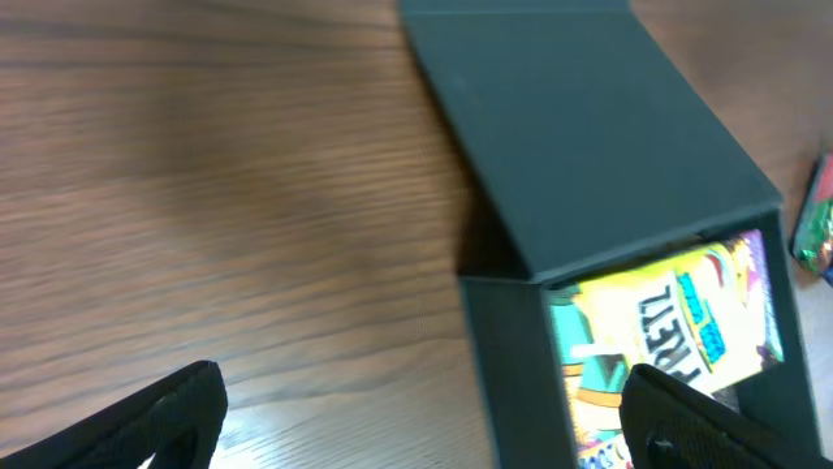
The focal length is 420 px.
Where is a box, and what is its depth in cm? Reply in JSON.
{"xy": [617, 173], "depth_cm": 23.3}
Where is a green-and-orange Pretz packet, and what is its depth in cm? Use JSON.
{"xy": [674, 314], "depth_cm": 21.4}
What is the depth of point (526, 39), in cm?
27.2
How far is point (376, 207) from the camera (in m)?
0.248
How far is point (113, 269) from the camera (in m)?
0.198
